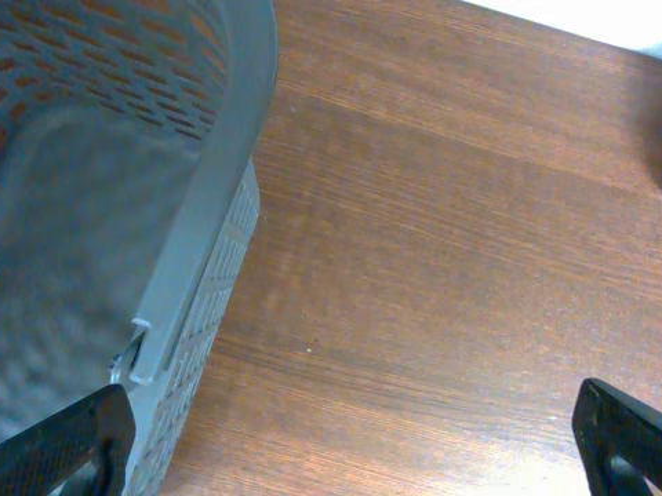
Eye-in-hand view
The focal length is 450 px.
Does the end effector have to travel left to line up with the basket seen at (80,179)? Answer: yep
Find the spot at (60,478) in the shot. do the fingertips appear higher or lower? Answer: higher
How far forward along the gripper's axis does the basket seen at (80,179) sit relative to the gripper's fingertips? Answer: 32.9 centimeters
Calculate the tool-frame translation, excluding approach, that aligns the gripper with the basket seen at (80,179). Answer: left by 25.9 centimeters / down by 5.2 centimeters
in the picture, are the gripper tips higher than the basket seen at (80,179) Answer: nope
